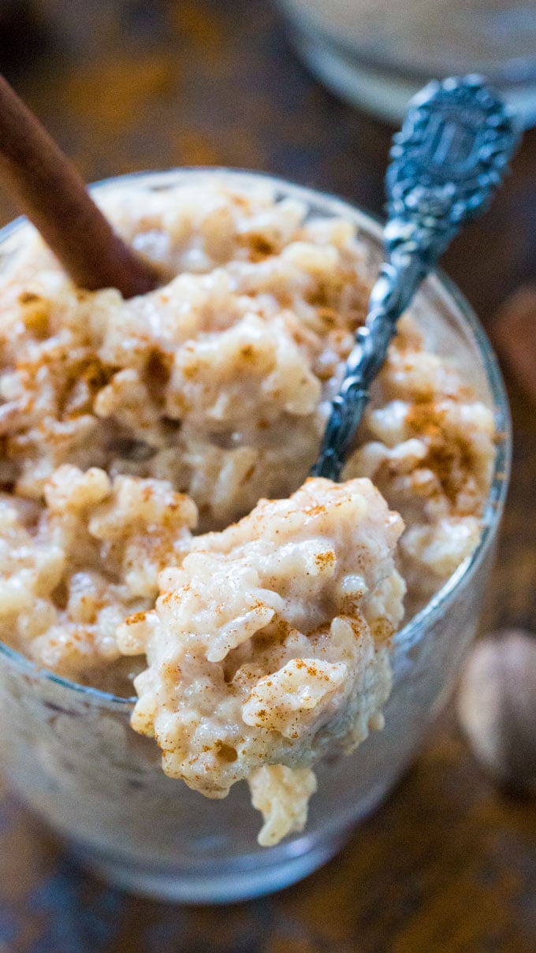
1. Estimate the distance from the camera to the ornate silver spoon @ column 419, row 225.
A) 262 mm
B) 91 mm
C) 154 mm
D) 446 mm
A
